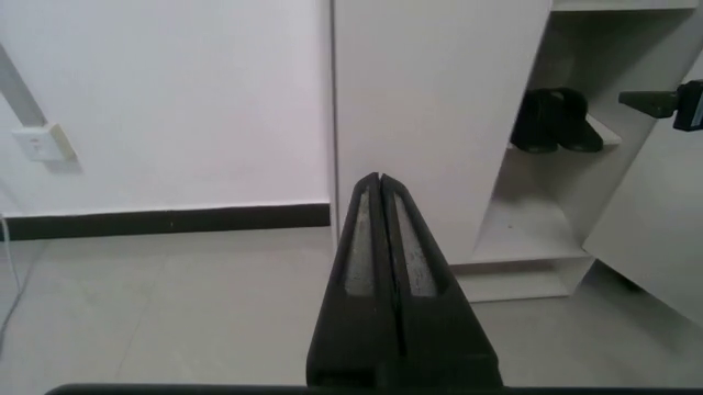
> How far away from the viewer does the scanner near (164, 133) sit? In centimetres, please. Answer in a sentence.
I can't see the scanner here.
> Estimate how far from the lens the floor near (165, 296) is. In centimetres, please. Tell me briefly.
Approximately 66.2 cm.
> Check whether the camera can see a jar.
no
